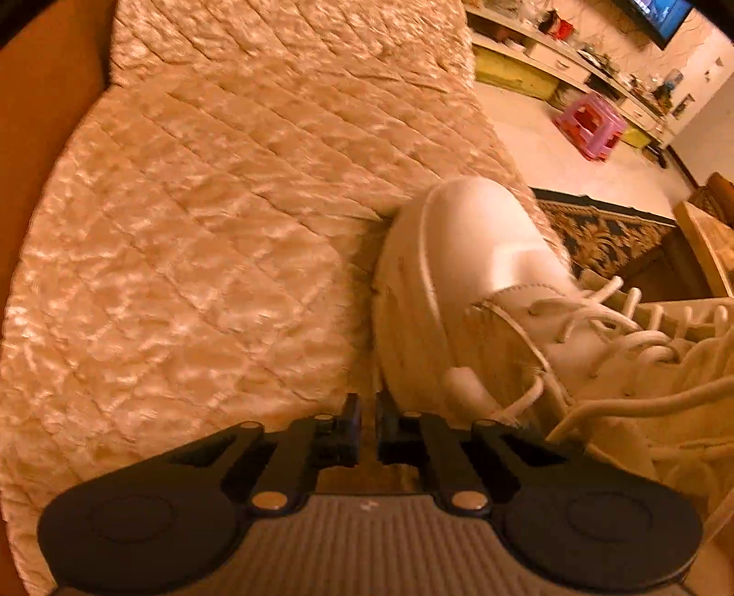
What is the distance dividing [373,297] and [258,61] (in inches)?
13.54

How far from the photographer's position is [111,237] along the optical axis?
0.19 meters

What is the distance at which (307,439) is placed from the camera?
0.09 metres

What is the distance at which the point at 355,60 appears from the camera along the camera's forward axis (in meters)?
0.35

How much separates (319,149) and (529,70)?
1740mm

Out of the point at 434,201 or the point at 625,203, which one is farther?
the point at 625,203

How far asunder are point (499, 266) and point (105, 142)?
1.164 ft

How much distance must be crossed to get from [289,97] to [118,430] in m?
0.33

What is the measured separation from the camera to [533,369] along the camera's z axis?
12.1cm

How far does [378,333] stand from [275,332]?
0.06 metres

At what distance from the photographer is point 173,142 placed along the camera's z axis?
0.23m

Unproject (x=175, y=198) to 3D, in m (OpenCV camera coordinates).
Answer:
(-0.147, -0.090, 0.211)

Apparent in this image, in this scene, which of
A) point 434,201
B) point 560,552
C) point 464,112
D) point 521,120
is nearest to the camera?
point 560,552

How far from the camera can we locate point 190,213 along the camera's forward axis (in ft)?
0.69

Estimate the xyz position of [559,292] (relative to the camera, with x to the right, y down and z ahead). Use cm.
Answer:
(9.0, -1.3, 14.6)

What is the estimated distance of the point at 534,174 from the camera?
106.6 cm

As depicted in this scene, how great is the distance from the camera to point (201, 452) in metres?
0.08

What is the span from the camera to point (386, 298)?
20.1 centimetres

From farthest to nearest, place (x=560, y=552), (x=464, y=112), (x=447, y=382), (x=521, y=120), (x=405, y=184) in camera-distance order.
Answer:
(x=521, y=120), (x=464, y=112), (x=405, y=184), (x=447, y=382), (x=560, y=552)

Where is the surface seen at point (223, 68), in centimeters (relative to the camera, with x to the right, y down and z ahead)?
(-17.6, -29.5, 29.3)

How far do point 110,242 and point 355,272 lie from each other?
18.0 cm

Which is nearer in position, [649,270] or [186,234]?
[186,234]

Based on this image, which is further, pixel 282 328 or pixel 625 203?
pixel 625 203
